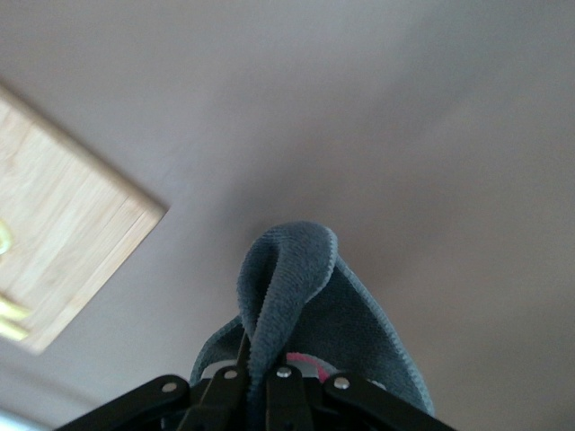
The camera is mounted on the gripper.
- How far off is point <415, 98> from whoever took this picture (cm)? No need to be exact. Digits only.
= 32
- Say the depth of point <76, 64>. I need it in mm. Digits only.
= 328
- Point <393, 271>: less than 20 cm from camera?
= nope
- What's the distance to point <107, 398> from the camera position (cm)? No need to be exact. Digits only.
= 58
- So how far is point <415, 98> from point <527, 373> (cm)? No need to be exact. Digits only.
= 43
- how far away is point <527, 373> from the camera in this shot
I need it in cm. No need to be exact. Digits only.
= 48
